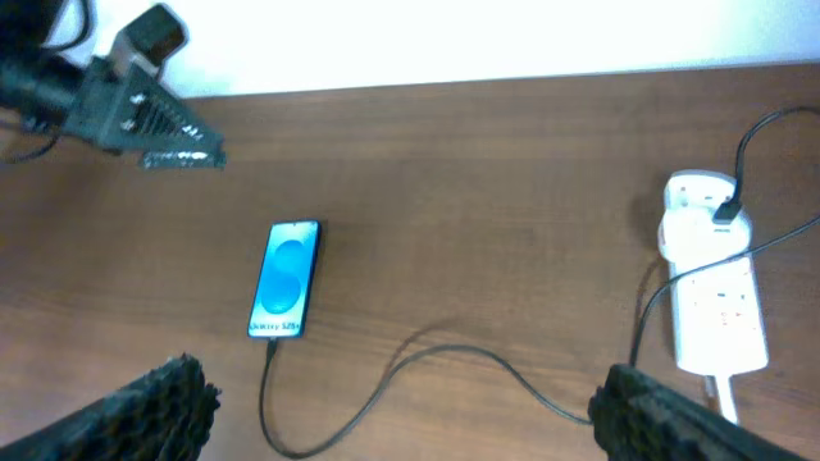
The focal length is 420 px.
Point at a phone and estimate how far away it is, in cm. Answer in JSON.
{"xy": [288, 263], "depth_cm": 54.0}
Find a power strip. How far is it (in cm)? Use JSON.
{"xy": [715, 302], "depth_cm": 37.8}
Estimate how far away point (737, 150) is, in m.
0.461
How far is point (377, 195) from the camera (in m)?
0.562
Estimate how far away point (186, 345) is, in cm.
53.7
